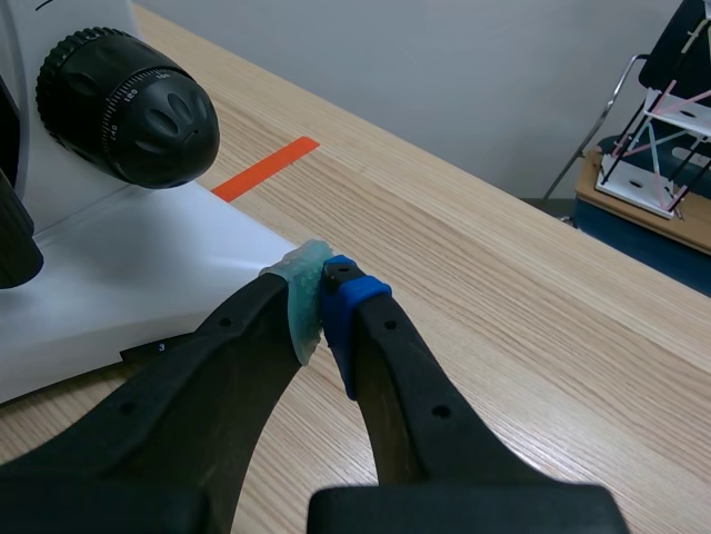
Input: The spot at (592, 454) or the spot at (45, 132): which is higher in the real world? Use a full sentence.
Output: The one that's higher is the spot at (45, 132).
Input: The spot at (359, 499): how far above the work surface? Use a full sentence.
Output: Relative to the work surface, the height of the spot at (359, 499) is 18.3cm.
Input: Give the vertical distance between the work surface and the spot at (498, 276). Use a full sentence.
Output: The spot at (498, 276) is 0.0cm above the work surface.
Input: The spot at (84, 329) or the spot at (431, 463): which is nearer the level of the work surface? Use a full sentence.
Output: Of the spot at (84, 329) and the spot at (431, 463), the spot at (84, 329) is lower.
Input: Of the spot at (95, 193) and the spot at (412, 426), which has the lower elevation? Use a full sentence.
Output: Of the spot at (95, 193) and the spot at (412, 426), the spot at (95, 193) is lower.
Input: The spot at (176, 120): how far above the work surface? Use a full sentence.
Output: Measured up from the work surface, the spot at (176, 120) is at 13.5cm.
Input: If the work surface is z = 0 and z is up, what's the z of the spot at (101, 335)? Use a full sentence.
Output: The spot at (101, 335) is 4.0cm above the work surface.
